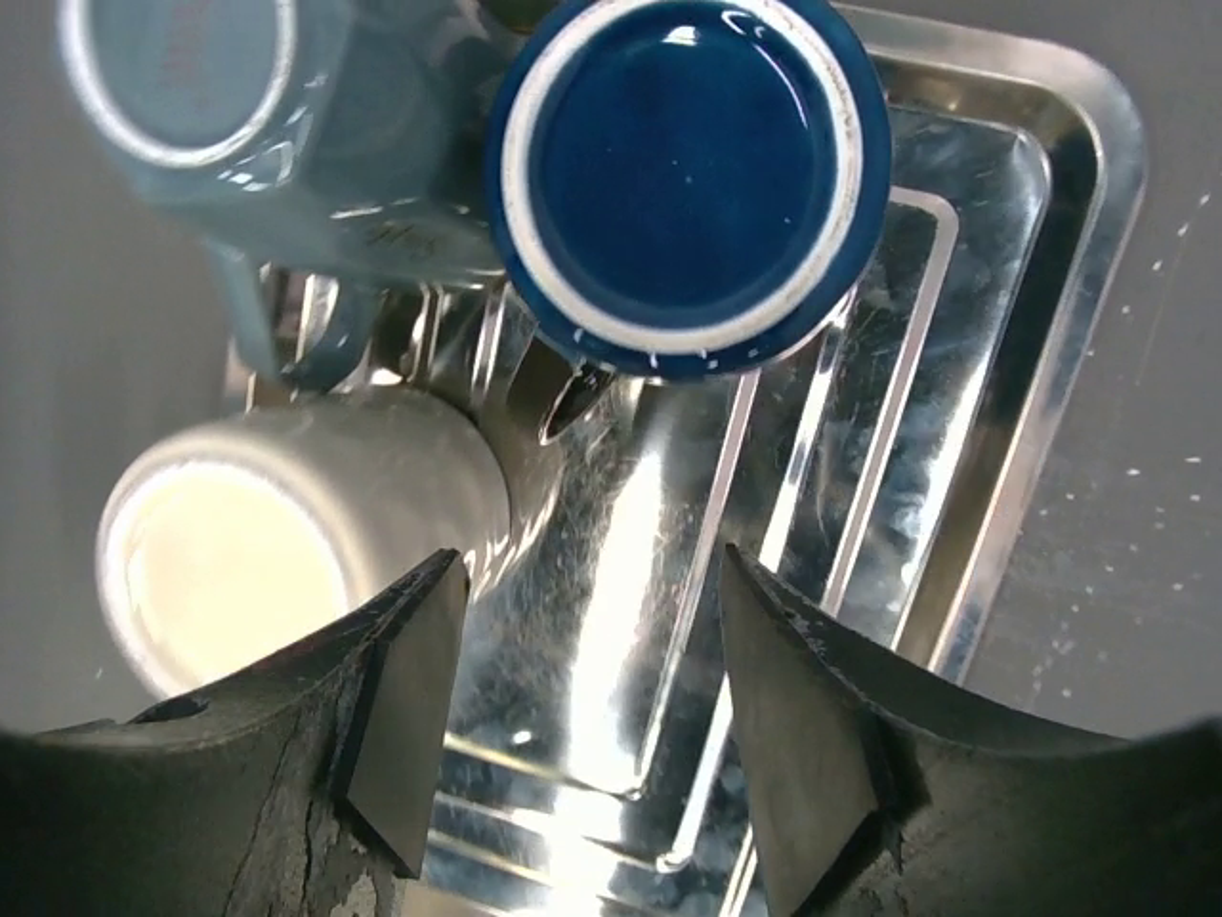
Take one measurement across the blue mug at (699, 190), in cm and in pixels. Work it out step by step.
Physical span ≈ 7.9 cm
Edge pixels: (489, 190), (888, 190)
Span in the image = 888 - 489 = 399 px
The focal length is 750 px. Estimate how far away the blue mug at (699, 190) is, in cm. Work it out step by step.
Depth = focal length * physical span / span in the image = 750 * 7.9 / 399 = 14.8 cm
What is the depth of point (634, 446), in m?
0.24
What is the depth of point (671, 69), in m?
0.14
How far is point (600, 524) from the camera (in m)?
0.25
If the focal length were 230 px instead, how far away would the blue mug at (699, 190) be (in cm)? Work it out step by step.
Depth = focal length * physical span / span in the image = 230 * 7.9 / 399 = 4.6 cm
